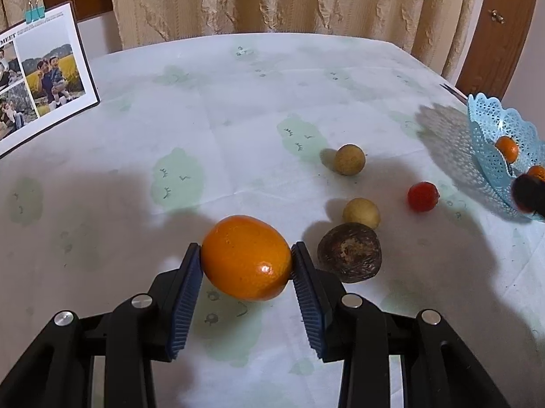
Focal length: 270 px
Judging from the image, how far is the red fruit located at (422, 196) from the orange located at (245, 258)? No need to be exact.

17 cm

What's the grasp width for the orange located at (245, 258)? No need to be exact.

4 cm

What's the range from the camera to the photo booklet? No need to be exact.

23 cm

